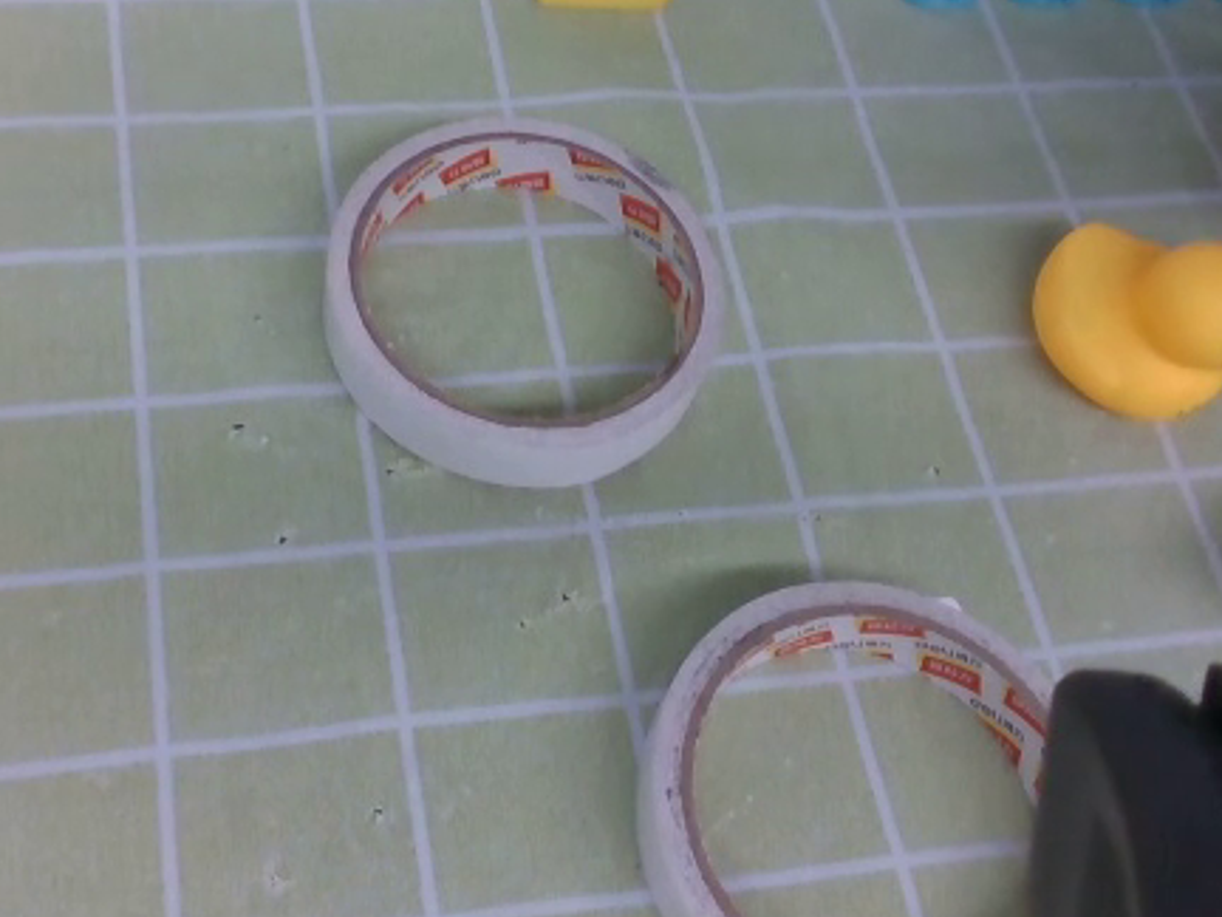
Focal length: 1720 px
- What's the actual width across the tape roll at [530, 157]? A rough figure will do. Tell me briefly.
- Around 10 cm, I'd say.
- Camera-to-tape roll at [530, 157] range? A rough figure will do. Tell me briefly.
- Around 45 cm.
